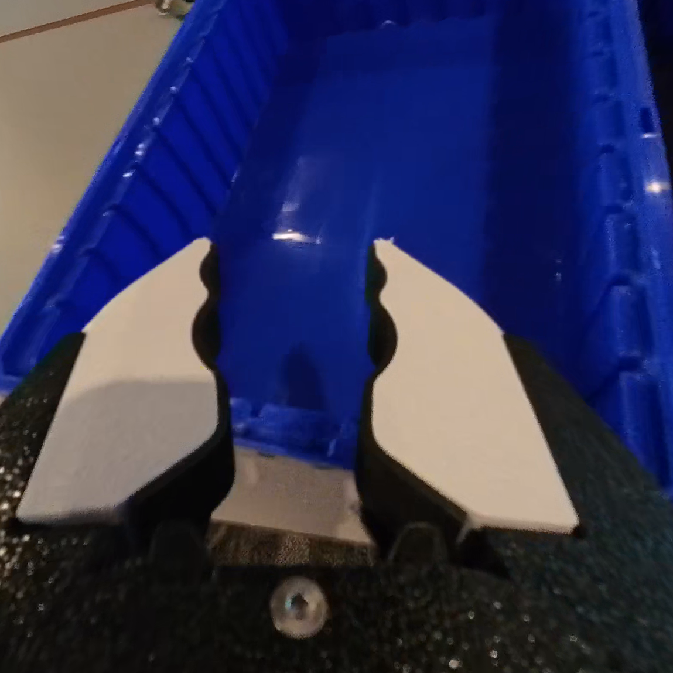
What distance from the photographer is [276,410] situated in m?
0.192

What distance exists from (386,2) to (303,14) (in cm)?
7.8

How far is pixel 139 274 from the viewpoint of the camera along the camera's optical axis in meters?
0.279

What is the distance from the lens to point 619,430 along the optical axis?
162 millimetres

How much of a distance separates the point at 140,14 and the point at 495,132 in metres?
0.494

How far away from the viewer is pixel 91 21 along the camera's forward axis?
1.826 ft

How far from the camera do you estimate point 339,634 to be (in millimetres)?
52

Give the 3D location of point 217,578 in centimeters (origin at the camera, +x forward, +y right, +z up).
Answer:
(5.4, -1.4, -2.6)

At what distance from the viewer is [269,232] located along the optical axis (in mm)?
335

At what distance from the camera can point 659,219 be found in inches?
6.74

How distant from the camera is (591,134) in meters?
0.215

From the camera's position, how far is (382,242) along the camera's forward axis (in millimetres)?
128

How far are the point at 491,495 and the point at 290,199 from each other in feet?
1.004

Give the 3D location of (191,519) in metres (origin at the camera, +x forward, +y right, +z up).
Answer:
(0.076, -0.023, -0.028)

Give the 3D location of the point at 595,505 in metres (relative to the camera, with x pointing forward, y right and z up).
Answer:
(0.071, 0.034, -0.022)
